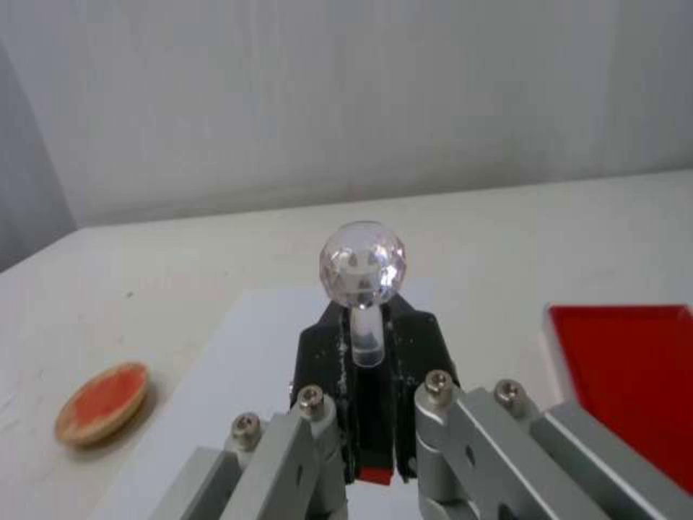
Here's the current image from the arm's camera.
Along the viewing direction, how far away is the stamp seen at (362, 289) in millimetres? Just the number.

104

Along the viewing direction, how far away is pixel (364, 168) in millimetres? Just the number.

543

Along the viewing direction, how far away is pixel (372, 56) in millimetres? Just the number.

480

Along the viewing direction, how far away is pixel (398, 179) in millimetres? Just the number.

533

